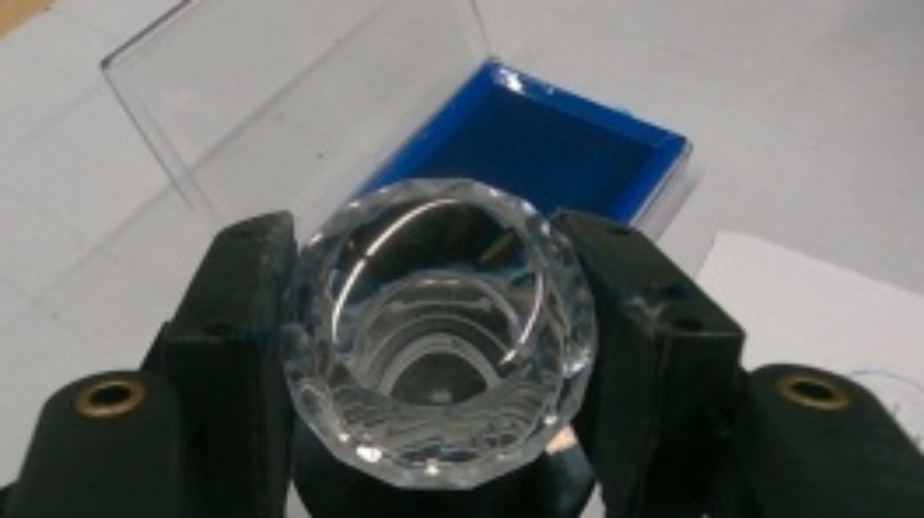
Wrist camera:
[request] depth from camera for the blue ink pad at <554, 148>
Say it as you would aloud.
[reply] twenty-seven centimetres
